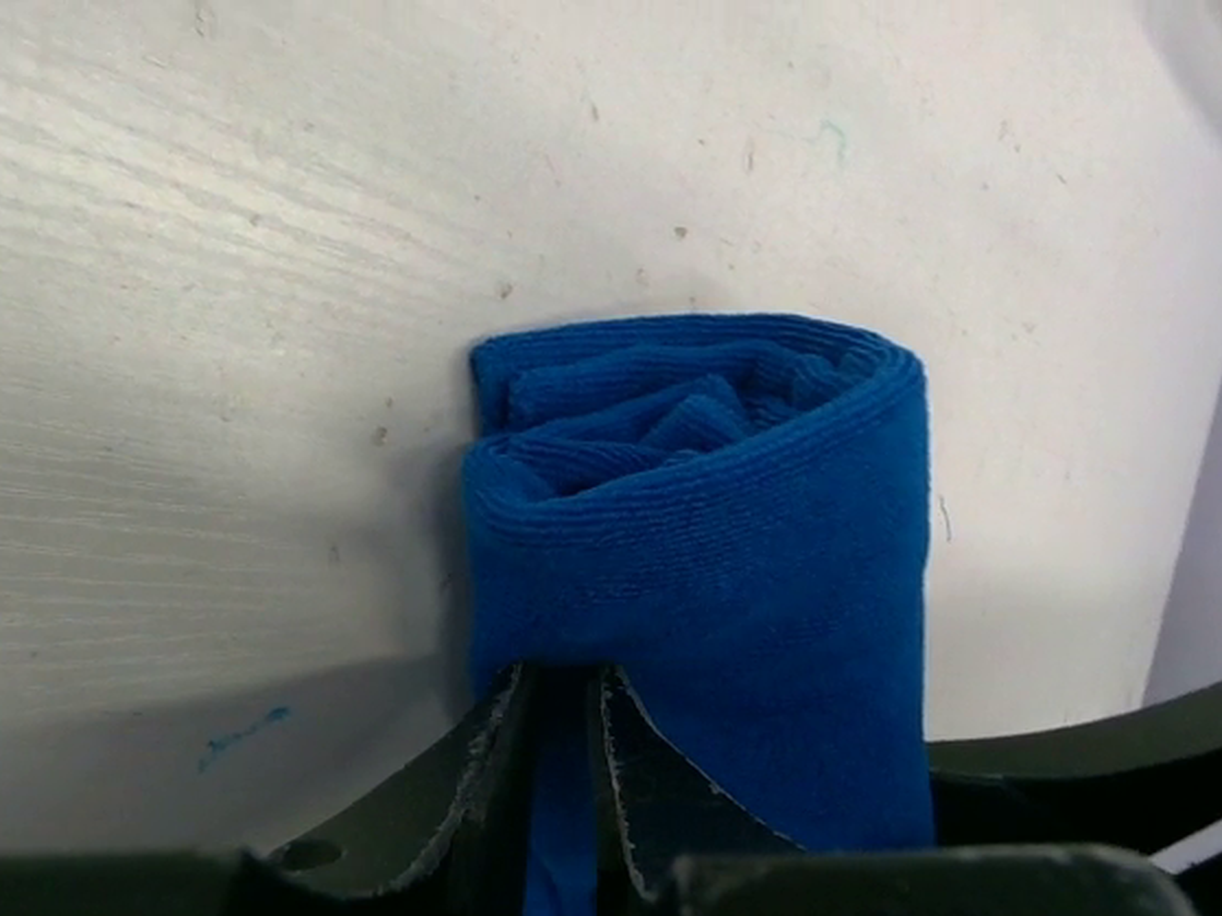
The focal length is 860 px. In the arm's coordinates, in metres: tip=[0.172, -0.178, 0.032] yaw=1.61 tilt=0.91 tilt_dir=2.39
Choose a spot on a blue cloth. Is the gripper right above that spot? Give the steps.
Blue cloth: at (696, 490)
Going straight down, the gripper lands at: (564, 672)
Offset right in the picture ~ 0.007 m
Offset up in the picture ~ 0.035 m
Picture right, in the arm's axes = (cos(yaw), sin(yaw)) = (cos(1.61), sin(1.61)) = (-0.039, 0.999)
Picture up, in the arm's axes = (-sin(yaw), cos(yaw)) = (-0.999, -0.039)
Move = offset right * picture right + offset up * picture up = 0.007 * (-0.039, 0.999) + 0.035 * (-0.999, -0.039) = (-0.035, 0.006) m
Goal = tip + move = (0.172, -0.178) + (-0.035, 0.006) = (0.137, -0.172) m
Length of the move = sqrt((-0.035)**2 + 0.006**2) = 0.036 m
Lined up (within 0.02 m)? 0.036 >= 0.02, so no
